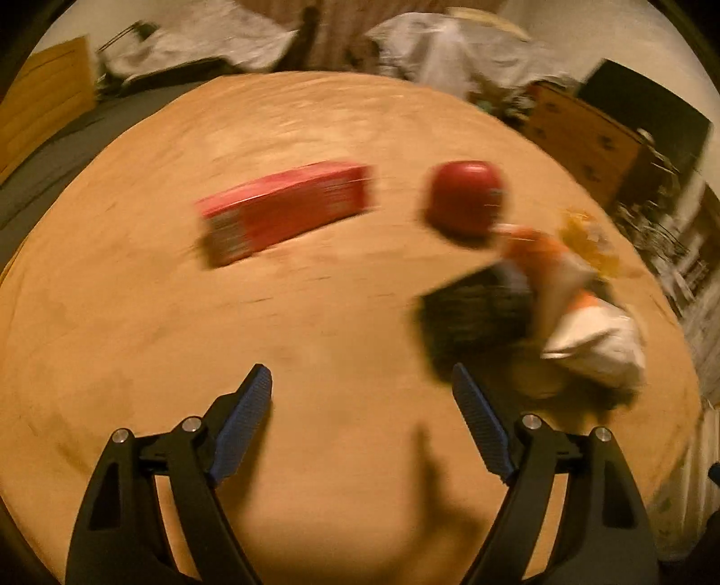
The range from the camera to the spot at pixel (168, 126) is 13.7 inches.
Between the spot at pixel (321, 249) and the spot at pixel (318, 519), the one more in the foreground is the spot at pixel (318, 519).
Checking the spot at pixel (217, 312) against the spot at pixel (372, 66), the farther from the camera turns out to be the spot at pixel (372, 66).
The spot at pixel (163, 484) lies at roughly 3.2 inches from the camera.
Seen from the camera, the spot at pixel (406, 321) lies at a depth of 6.4 inches.
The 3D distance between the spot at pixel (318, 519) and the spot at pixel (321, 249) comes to 6.3 inches.
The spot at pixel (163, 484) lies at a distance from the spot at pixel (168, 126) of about 22.2 inches.
